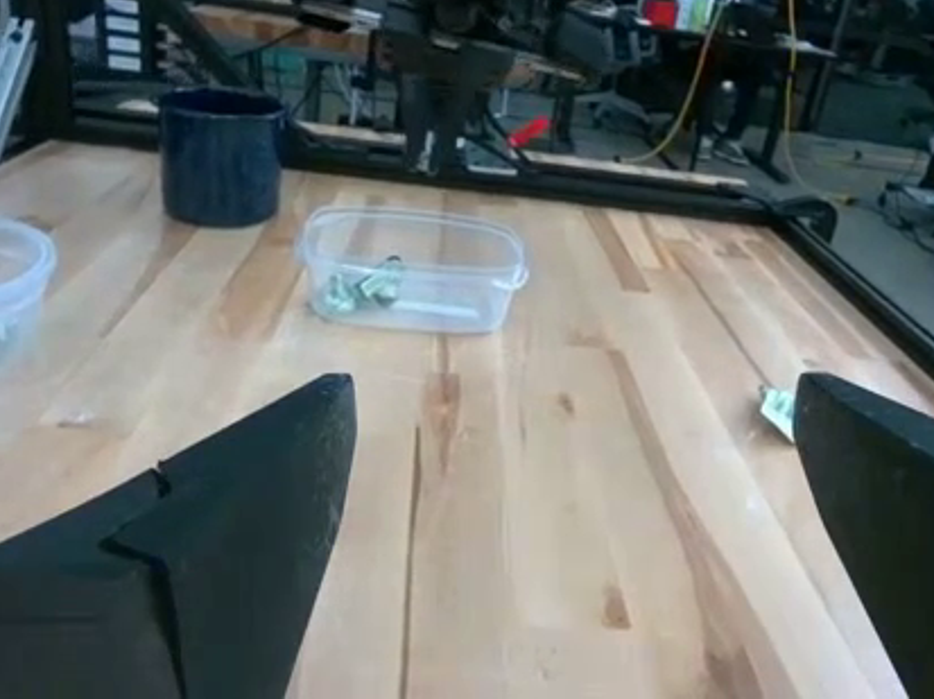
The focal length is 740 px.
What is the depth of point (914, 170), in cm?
426.8
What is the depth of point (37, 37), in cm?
64.6
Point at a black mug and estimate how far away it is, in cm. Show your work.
Pixel: (220, 123)
Edges: (161, 158), (281, 158)
Size in the image = 281 - 161 = 120 px
Actual size ~ 8.6 cm
Depth = focal length * actual size / size in the image = 740 * 8.6 / 120 = 53.0 cm
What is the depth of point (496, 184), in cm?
74.1
